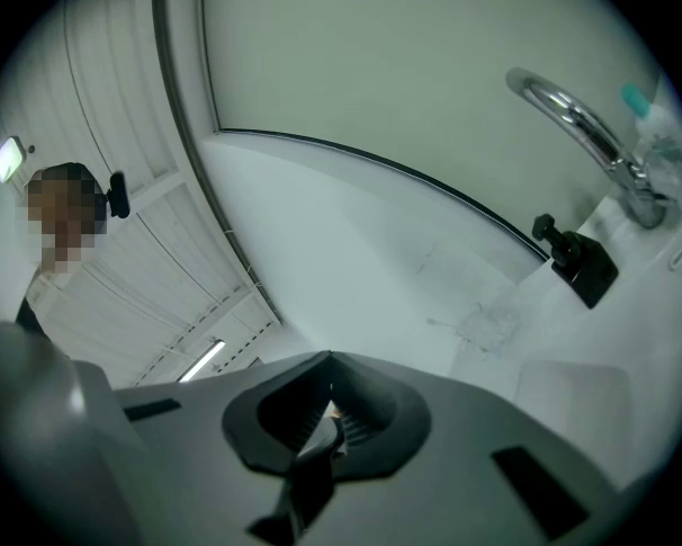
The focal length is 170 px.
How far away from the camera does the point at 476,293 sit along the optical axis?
338 mm

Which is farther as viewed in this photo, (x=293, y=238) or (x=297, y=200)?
(x=293, y=238)

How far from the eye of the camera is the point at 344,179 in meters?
0.394

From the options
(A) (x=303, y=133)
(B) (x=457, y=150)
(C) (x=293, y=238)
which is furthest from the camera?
(C) (x=293, y=238)

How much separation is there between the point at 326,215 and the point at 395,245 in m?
0.236

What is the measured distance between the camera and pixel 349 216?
0.459 m

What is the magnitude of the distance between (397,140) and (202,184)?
1.680m

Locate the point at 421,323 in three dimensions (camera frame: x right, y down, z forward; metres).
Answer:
(0.287, 0.182, 0.564)

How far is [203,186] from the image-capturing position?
120.4 centimetres

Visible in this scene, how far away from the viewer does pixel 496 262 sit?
0.279m

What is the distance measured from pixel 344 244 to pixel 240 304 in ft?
8.742

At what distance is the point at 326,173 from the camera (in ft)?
1.337

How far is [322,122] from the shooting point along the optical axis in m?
0.465

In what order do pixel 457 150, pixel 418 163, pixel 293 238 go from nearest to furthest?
pixel 457 150 → pixel 418 163 → pixel 293 238

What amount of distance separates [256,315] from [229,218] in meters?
2.468

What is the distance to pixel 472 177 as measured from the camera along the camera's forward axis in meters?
0.326

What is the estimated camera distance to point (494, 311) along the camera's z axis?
29.8cm

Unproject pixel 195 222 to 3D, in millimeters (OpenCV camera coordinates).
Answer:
(-1492, -515, 1388)

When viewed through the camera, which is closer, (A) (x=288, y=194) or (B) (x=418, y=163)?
(B) (x=418, y=163)

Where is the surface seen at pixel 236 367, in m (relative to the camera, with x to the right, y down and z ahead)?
(-2.607, 2.386, 3.577)

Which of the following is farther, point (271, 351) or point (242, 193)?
point (271, 351)

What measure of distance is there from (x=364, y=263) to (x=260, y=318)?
12.016 feet

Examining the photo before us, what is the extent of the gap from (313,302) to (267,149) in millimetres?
1045
